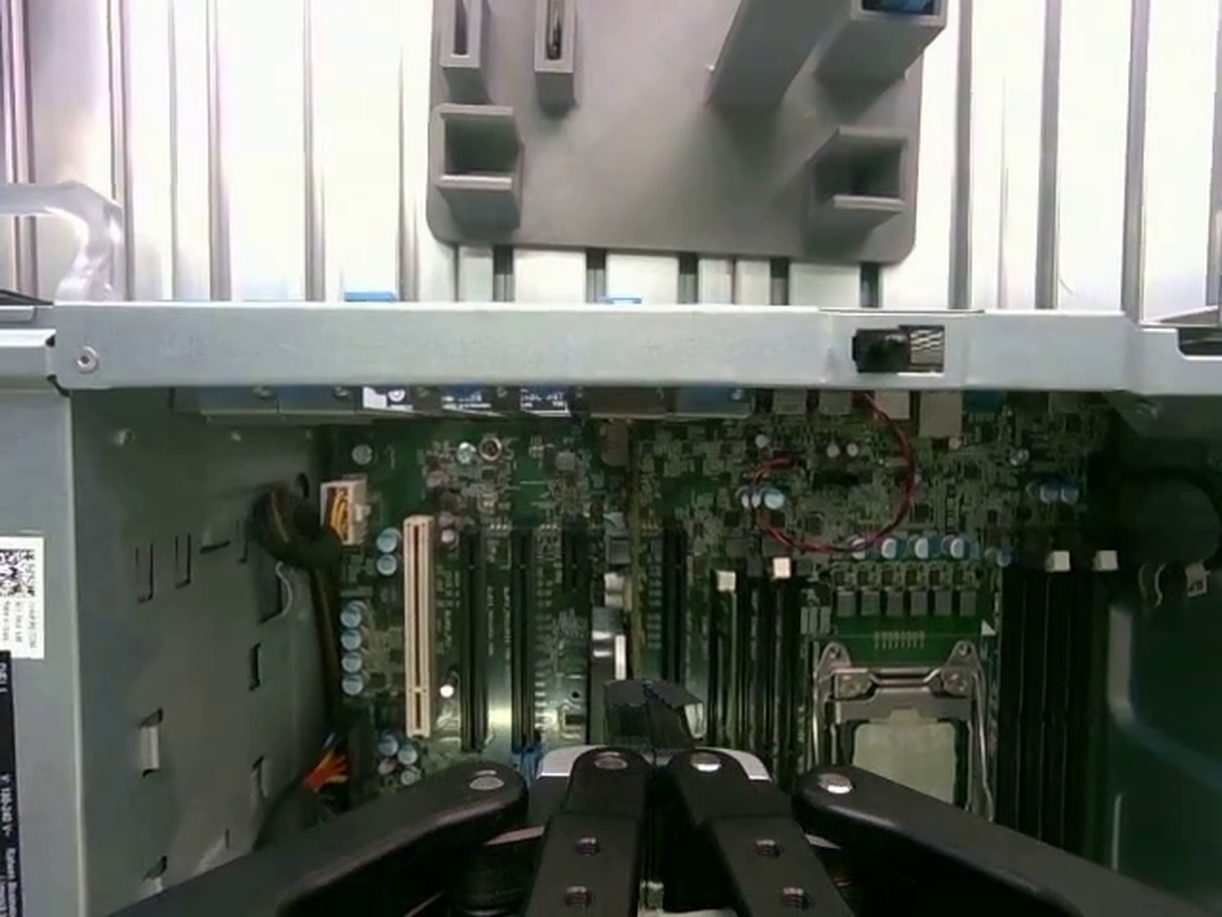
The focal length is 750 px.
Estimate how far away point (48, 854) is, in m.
0.159
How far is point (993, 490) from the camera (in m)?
0.312
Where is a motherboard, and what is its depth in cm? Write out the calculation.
Location: (799, 558)
Edges: (342, 587), (1000, 603)
Size in the image = sqrt((1000 - 342)^2 + (603 - 587)^2) = 658 px
Actual size: about 27.3 cm
Distance from the camera = focal length * actual size / size in the image = 750 * 27.3 / 658 = 31.1 cm
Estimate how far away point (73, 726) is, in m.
0.158
